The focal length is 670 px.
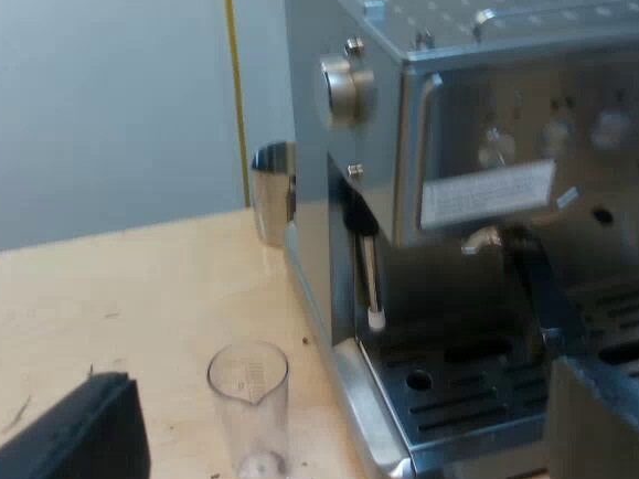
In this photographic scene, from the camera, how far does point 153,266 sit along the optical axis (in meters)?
0.68

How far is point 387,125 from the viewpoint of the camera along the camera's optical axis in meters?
0.31

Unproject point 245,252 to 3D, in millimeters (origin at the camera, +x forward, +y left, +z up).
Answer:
(698, 77, -13)

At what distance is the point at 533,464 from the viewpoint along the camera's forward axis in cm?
44.8

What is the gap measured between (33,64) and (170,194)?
0.691 ft

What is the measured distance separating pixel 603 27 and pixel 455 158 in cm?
8.5

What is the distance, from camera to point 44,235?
830 mm

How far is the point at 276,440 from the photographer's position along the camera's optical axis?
44.0cm

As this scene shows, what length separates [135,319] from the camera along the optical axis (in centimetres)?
61.9

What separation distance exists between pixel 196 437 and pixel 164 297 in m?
0.17

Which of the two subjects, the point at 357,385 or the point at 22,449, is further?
the point at 357,385

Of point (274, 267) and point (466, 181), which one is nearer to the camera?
point (466, 181)

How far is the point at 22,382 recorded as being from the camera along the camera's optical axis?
0.56 meters

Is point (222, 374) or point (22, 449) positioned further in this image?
point (222, 374)

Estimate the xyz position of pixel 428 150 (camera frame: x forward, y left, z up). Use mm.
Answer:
(301, -49, 40)

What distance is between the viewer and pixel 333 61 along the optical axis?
0.36 metres

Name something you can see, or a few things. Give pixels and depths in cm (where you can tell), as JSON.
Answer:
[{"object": "espresso machine", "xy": [464, 258], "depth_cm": 49.1}, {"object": "tray", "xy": [486, 391], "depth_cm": 46.8}, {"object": "glass", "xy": [251, 418]}, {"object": "metal jug", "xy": [270, 187], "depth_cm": 67.1}]

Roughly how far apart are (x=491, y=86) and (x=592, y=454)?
0.708ft
